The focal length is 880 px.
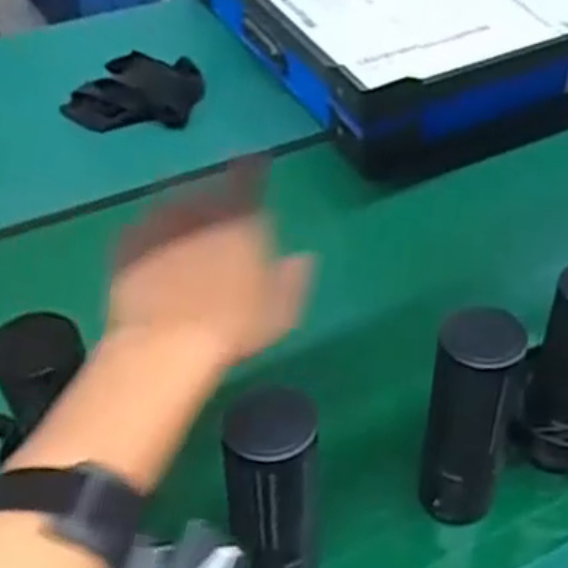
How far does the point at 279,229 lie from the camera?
87.1 cm

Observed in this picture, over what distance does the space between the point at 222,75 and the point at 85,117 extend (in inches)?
9.02

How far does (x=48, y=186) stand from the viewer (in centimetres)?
125.8

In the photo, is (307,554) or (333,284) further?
(333,284)

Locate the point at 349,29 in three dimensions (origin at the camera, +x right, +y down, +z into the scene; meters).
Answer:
(0.080, -0.306, 1.072)

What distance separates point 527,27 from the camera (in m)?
1.084

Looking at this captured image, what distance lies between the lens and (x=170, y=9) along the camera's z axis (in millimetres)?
1185

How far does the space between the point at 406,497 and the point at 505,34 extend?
0.649m

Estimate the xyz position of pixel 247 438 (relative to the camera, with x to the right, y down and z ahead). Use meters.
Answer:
(-0.020, 0.088, 0.498)

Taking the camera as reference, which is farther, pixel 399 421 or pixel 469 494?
pixel 399 421

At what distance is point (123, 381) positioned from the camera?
0.359 meters

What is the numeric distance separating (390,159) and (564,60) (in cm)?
23.2

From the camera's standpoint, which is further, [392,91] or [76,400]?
[392,91]

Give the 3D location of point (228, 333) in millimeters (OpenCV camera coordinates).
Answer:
(-24, 22, 397)

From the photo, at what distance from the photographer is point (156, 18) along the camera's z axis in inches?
46.73

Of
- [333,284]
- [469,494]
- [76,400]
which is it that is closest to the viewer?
[76,400]

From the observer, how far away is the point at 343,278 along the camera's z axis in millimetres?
844

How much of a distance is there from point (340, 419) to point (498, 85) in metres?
0.447

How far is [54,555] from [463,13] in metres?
0.971

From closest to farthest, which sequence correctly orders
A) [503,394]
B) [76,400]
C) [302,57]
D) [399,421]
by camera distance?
[76,400]
[503,394]
[399,421]
[302,57]

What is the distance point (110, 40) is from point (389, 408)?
73.7 centimetres

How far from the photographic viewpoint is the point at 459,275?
830 millimetres

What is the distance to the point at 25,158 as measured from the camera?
125.8 cm
